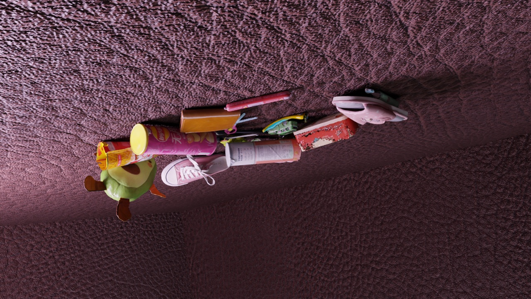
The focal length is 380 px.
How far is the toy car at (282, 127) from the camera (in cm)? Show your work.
Edges: (268, 133), (297, 123)
True size across the view: about 8.8 cm
Size in pixels = sqrt((297 - 268)^2 + (133 - 123)^2) = 31 px
Depth = focal length * true size / size in pixels = 380 * 8.8 / 31 = 107.9 cm
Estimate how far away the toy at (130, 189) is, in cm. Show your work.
Edges: (85, 189), (157, 168)
True size across the view: about 20.5 cm
Size in pixels = sqrt((157 - 85)^2 + (189 - 168)^2) = 75 px
Depth = focal length * true size / size in pixels = 380 * 20.5 / 75 = 103.9 cm
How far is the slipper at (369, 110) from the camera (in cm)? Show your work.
Edges: (338, 111), (406, 111)
True size across the view: about 17.3 cm
Size in pixels = 406 - 338 = 68 px
Depth = focal length * true size / size in pixels = 380 * 17.3 / 68 = 96.7 cm
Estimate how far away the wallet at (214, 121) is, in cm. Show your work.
Edges: (180, 120), (238, 117)
True size across the view: about 13.8 cm
Size in pixels = sqrt((238 - 180)^2 + (120 - 117)^2) = 58 px
Depth = focal length * true size / size in pixels = 380 * 13.8 / 58 = 90.4 cm
